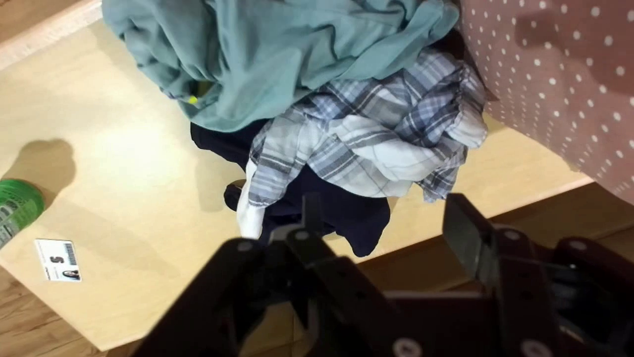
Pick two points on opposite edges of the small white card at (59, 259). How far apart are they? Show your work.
Real span ≈ 5.7 cm
Opposite edges: (42, 264), (75, 255)
Span in pixels = √((75 − 42)² + (264 − 255)²) = 34 px
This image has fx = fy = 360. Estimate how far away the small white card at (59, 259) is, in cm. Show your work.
Depth = focal length × real span / span in pixels = 360 × 5.7 / 34 = 60.4 cm
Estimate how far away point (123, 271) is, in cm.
58.9
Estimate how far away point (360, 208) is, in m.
0.44
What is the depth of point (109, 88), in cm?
44.8
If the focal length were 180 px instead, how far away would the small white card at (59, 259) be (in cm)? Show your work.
Depth = focal length × real span / span in pixels = 180 × 5.7 / 34 = 30.2 cm
